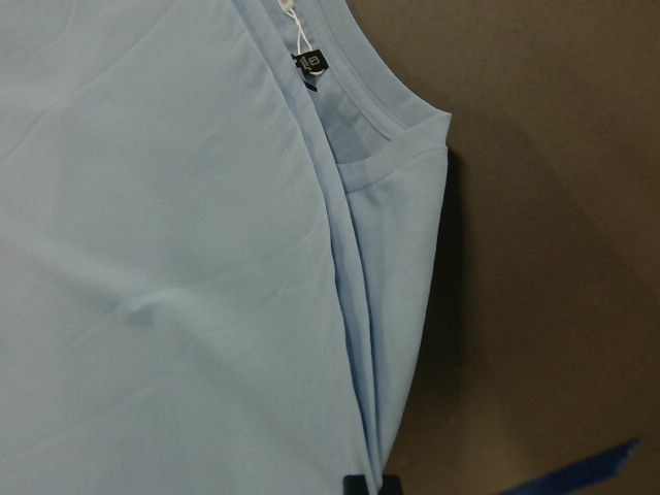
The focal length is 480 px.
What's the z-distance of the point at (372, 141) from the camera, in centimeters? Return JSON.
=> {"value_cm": 25.7}
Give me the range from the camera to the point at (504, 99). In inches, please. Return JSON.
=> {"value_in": 9.1}
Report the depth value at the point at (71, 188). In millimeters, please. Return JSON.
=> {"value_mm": 351}
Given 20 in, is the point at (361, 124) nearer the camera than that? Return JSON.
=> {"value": true}
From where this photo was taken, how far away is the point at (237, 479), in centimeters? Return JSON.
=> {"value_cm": 24.9}
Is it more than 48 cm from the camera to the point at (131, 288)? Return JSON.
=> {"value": false}
